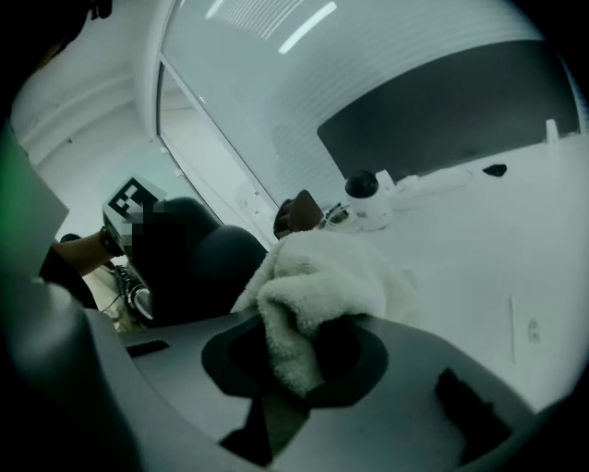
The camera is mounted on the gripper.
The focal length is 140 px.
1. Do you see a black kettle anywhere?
No
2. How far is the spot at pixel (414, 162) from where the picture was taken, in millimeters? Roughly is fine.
264
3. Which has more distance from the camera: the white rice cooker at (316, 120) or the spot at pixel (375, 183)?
White rice cooker not found
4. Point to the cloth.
(318, 281)
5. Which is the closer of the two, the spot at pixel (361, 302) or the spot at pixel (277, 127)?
spot at pixel (361, 302)
